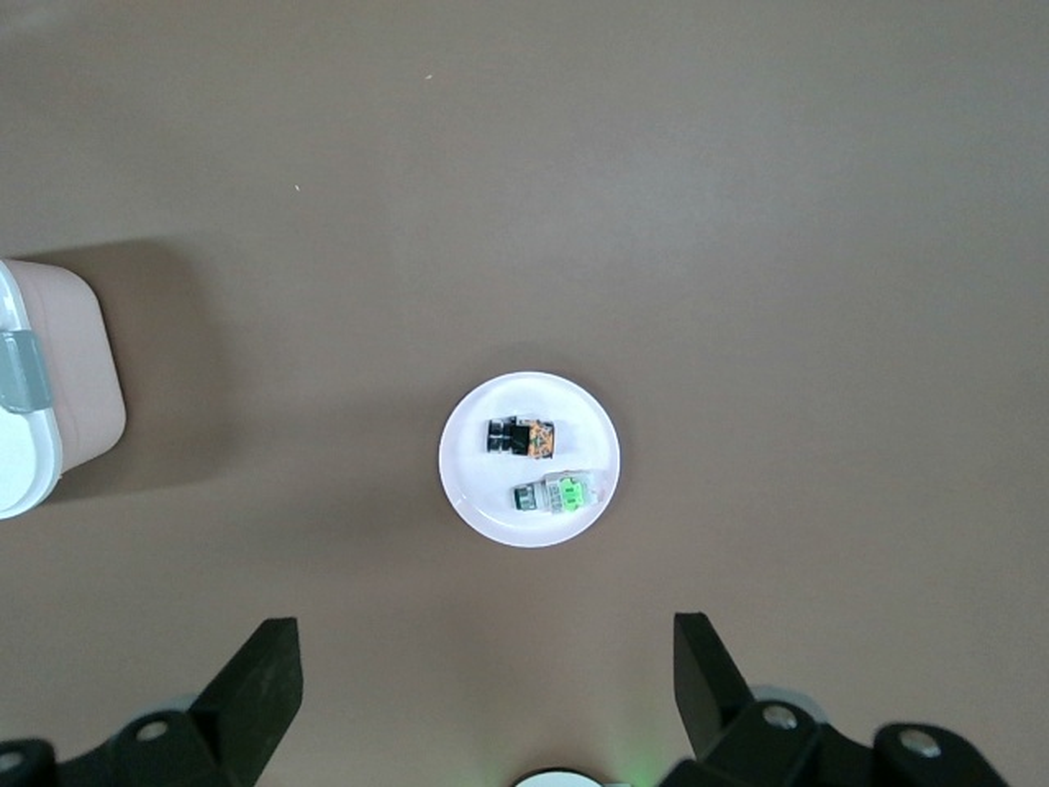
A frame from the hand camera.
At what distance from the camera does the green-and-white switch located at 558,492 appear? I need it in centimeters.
64.6 cm

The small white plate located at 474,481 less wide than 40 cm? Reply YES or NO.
YES

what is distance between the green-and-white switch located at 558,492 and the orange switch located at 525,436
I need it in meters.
0.066 m

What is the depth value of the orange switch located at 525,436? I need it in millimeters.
644 mm

